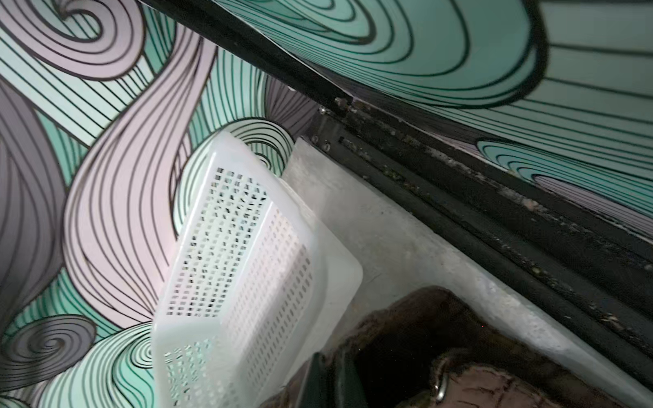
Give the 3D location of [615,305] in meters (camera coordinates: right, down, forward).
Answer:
(0.187, 0.062, 0.175)

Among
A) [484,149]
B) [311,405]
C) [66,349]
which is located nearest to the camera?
[311,405]

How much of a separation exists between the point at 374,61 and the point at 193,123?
26.1 cm

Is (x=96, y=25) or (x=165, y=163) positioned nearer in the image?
(x=96, y=25)

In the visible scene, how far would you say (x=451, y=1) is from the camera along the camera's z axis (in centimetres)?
7.3

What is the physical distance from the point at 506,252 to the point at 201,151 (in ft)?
1.159

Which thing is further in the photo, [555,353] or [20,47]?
[20,47]

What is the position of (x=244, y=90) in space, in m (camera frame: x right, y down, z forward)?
(-0.103, -0.133, 0.349)

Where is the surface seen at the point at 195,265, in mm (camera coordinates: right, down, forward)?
(-200, 88, 419)

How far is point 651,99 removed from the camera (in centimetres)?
6.7

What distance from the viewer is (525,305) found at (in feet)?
0.623

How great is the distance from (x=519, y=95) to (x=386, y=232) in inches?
7.35

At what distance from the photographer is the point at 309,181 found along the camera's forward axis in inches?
14.64

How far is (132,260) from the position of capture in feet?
1.256

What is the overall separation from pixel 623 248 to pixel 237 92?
0.395m

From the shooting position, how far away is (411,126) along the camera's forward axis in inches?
12.88

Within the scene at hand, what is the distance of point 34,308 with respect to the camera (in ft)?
1.124

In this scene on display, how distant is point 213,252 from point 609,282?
0.440m

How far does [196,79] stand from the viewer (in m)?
0.316

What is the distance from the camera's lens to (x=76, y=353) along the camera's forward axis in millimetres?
404

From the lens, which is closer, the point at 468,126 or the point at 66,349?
the point at 468,126

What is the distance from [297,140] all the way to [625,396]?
0.376m

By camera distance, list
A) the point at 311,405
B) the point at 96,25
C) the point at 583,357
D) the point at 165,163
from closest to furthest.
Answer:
1. the point at 311,405
2. the point at 583,357
3. the point at 96,25
4. the point at 165,163
